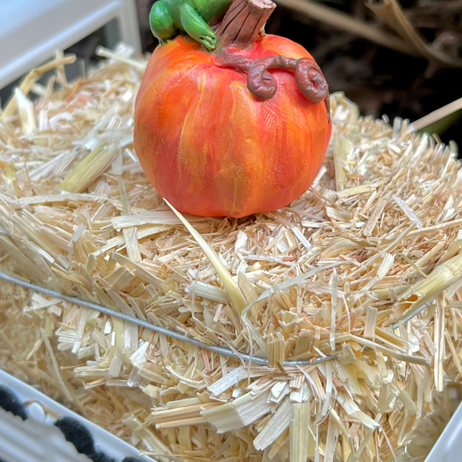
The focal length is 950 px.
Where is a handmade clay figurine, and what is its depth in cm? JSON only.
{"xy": [228, 100], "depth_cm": 16.6}
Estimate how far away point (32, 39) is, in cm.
22.7
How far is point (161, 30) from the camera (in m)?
0.178
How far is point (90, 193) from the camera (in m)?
0.190
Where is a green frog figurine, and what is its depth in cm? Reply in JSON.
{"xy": [196, 1], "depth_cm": 16.9}
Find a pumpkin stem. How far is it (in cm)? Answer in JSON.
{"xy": [244, 19], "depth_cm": 16.6}
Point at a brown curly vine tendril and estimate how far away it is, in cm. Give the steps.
Location: (266, 79)
Endpoints: (217, 58), (328, 89)
Size in the image = √((328 − 217)² + (89 − 58)²) = 115 px
Physical size ≈ 2.0 cm
Distance from the camera = focal length × physical size / size in the image = 950 × 2.0 / 115 = 16.5 cm
